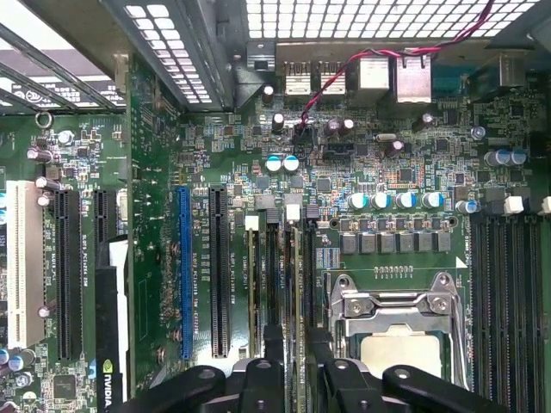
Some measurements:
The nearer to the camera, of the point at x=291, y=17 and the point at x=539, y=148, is the point at x=291, y=17.
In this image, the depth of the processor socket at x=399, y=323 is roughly 0.18 meters.
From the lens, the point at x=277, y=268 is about 0.19 meters away.
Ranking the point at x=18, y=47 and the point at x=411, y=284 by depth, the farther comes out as the point at x=411, y=284.
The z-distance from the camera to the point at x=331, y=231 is 0.19 meters.
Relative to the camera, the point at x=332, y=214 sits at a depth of 0.19 meters.
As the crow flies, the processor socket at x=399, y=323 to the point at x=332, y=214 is 0.07 meters.
